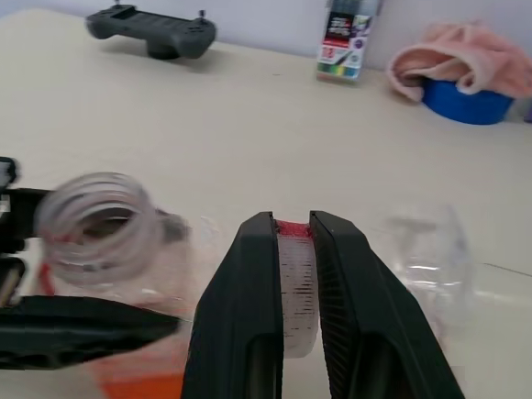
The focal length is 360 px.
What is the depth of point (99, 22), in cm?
55.9
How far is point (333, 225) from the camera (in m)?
0.083
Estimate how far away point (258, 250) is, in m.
0.072
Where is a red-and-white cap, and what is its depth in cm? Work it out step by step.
Pixel: (294, 282)
Opposite edges: (293, 223), (303, 356)
Apparent span = √((303 − 293)² + (356 − 223)²) = 133 px
Real span ≈ 3.3 cm
Distance from the camera = focal length × real span / apparent span = 360 × 3.3 / 133 = 8.9 cm
